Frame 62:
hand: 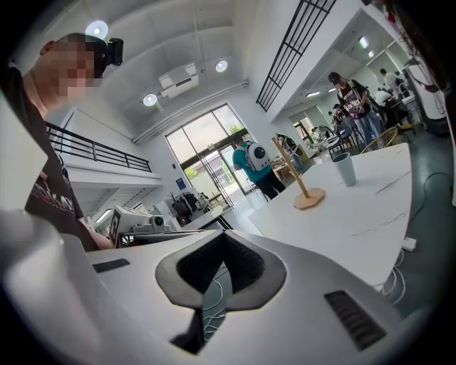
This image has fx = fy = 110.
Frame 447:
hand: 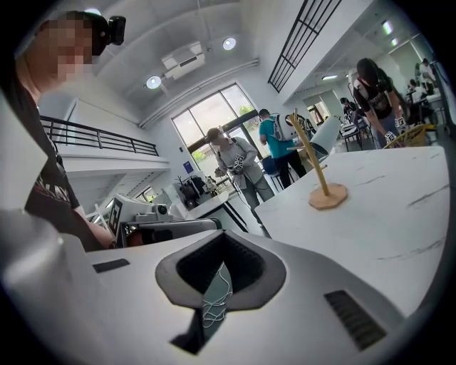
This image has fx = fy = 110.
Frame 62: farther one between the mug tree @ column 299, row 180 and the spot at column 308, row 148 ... spot at column 308, row 148
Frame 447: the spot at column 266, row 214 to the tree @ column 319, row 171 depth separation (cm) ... 18
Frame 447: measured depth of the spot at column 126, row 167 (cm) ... 217
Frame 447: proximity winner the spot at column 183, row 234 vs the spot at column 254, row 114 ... spot at column 183, row 234
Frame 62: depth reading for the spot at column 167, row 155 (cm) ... 421
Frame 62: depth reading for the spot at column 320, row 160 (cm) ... 294
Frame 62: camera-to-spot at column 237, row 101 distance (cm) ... 441
